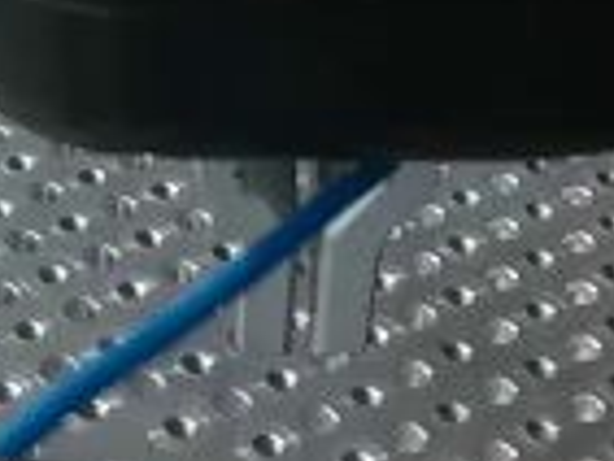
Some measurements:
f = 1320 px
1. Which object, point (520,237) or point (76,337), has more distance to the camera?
Point (520,237)
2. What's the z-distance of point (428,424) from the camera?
30.2cm
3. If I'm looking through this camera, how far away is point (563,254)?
35.4cm
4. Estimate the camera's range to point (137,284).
32.3cm
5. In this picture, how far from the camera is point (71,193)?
34.4cm
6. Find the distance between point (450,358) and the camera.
31.9cm
